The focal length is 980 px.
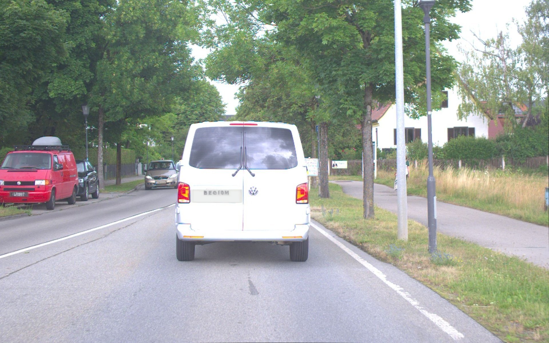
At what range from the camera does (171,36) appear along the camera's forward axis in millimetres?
45719

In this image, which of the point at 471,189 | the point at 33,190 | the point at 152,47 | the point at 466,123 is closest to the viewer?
the point at 33,190

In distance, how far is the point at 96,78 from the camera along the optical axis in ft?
148

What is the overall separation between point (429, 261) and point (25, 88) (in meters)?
16.2

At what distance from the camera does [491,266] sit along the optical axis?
42.4ft

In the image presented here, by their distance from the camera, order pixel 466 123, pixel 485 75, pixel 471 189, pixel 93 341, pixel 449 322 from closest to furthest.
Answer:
pixel 93 341 < pixel 449 322 < pixel 471 189 < pixel 485 75 < pixel 466 123

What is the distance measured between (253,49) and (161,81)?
1480 centimetres

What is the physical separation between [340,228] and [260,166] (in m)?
8.18

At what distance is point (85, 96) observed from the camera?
157 feet

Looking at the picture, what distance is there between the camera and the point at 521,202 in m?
27.2

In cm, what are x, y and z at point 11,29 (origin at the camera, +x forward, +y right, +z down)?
(2510, -669, -354)

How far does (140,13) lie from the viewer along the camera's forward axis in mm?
44269

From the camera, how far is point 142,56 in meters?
45.7

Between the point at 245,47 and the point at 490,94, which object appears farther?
the point at 490,94

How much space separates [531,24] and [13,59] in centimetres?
4390

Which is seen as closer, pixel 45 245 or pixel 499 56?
pixel 45 245

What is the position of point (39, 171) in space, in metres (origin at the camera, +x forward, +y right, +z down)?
(30.62, -7.27, 0.10)

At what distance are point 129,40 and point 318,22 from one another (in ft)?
86.4

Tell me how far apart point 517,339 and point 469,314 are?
1323 mm

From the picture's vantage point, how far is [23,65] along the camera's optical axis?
26.2 meters

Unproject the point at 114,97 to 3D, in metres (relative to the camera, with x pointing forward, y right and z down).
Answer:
(45.42, -7.34, -3.27)

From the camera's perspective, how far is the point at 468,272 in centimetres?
1248

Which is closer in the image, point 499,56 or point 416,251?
point 416,251
